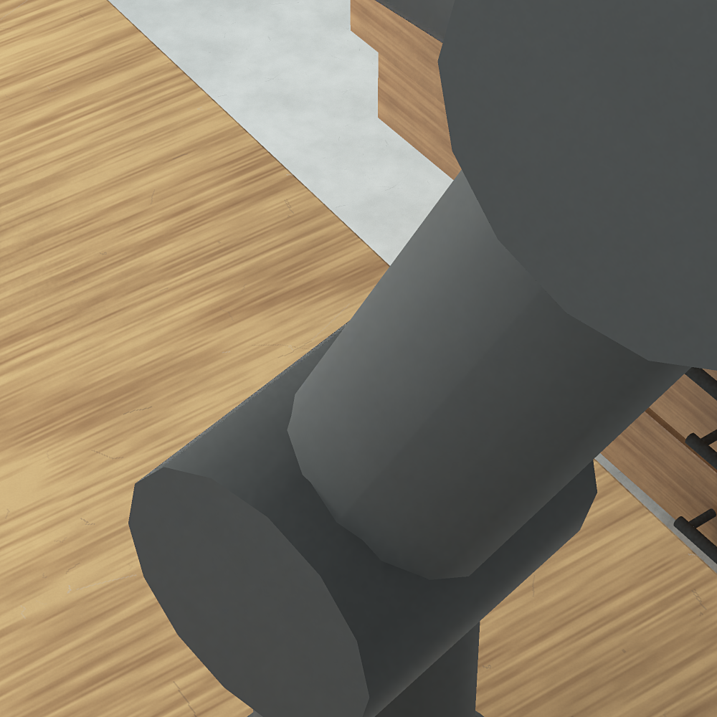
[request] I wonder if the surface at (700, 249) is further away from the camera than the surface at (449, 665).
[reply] No
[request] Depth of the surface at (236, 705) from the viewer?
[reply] 0.849 m
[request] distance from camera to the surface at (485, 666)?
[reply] 0.862 m
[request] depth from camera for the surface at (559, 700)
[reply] 0.850 m
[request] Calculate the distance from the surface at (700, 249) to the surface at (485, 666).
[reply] 0.456 m
